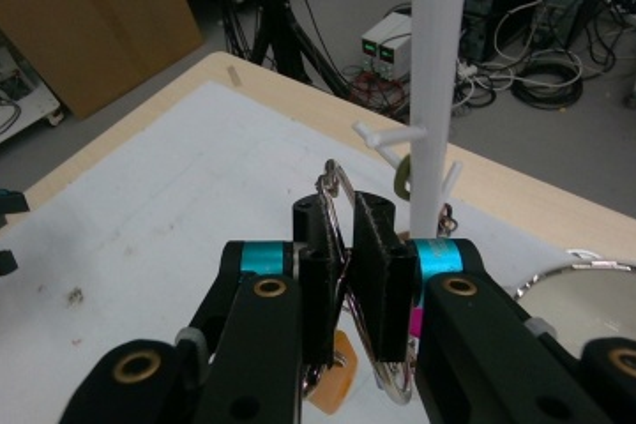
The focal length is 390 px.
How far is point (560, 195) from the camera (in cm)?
39.6
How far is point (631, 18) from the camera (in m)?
1.426
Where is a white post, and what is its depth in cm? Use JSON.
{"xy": [428, 101], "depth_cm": 18.1}
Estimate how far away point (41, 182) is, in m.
0.579
